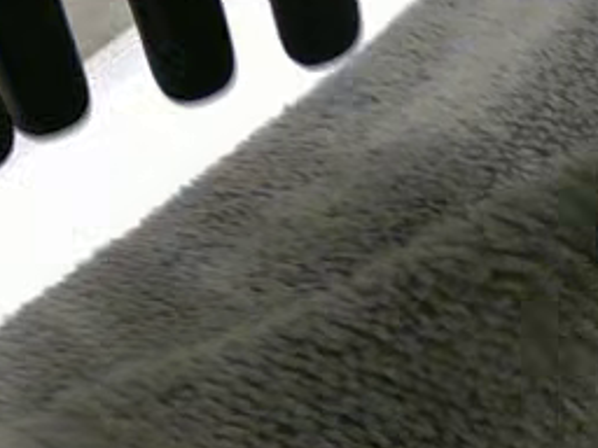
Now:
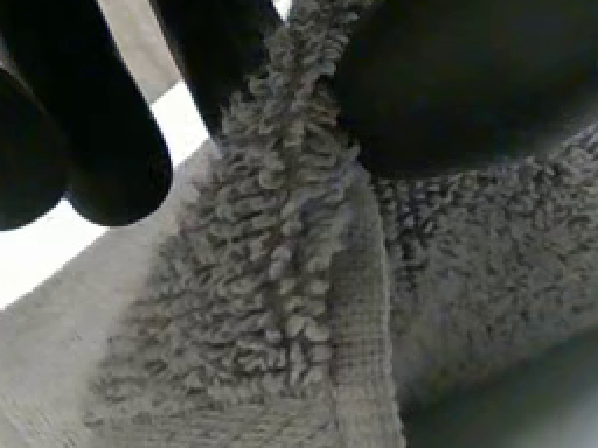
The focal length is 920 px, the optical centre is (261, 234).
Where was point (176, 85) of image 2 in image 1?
out of view
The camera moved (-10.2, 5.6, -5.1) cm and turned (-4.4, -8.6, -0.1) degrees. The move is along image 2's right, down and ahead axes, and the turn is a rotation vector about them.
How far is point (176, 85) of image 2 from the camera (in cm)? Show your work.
In image 1: out of view, so can't triangulate
Estimated depth ≈ 70.8 cm
